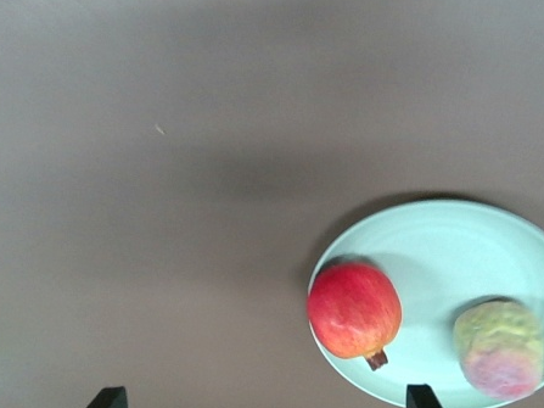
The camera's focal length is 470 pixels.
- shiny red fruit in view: Yes.
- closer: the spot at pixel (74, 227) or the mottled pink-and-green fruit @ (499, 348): The mottled pink-and-green fruit @ (499, 348).
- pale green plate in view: Yes.
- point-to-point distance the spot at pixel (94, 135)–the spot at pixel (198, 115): 10.2 centimeters.
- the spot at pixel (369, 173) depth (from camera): 36.5 centimeters.
